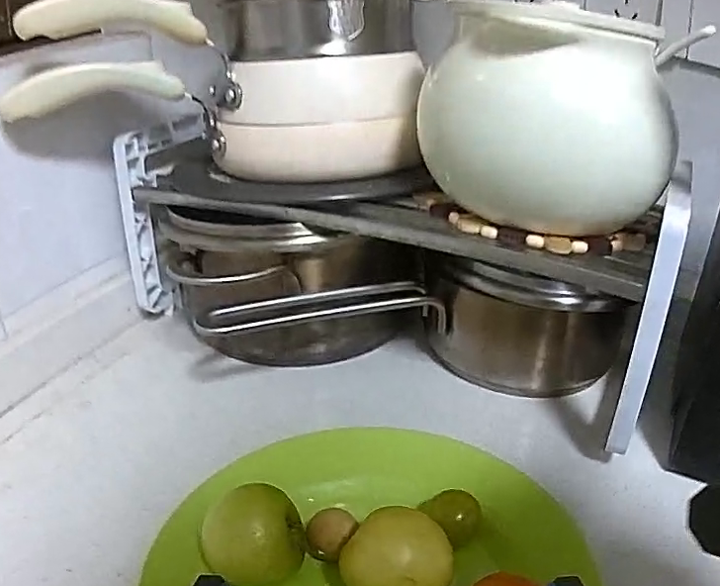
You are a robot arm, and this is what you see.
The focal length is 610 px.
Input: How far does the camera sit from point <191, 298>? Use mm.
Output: I'd say 444 millimeters.
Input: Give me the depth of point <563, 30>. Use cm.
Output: Roughly 26.6 centimeters from the viewpoint.
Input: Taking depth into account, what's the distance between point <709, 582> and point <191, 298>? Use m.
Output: It's about 0.393 meters.
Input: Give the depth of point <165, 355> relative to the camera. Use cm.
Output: It's roughly 46.6 centimeters from the lens.
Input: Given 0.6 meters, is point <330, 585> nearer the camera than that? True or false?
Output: True
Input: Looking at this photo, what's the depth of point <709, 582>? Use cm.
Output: Around 26.2 centimeters.
